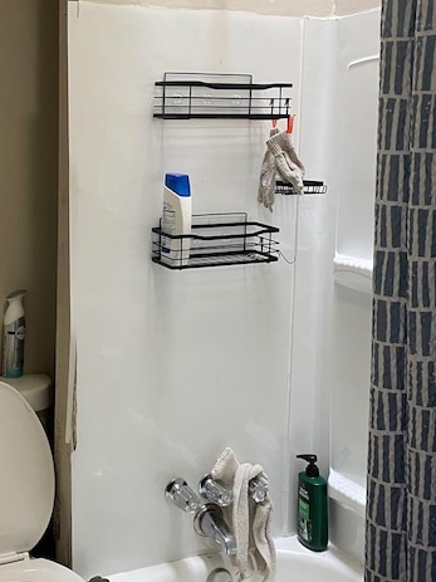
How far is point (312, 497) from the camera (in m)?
2.246
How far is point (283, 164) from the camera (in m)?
2.109
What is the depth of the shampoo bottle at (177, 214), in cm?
201.0
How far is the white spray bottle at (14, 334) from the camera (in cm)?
220.7
